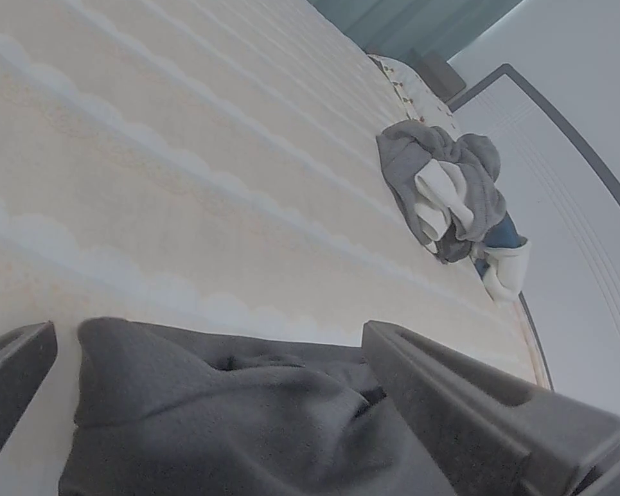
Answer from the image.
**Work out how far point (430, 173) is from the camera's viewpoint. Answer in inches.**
17.0 inches

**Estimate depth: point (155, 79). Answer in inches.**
6.8 inches

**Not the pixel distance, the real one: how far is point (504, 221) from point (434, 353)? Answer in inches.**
25.9 inches

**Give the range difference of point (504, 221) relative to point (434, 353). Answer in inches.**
21.8 inches

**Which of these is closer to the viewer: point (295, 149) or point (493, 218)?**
point (295, 149)

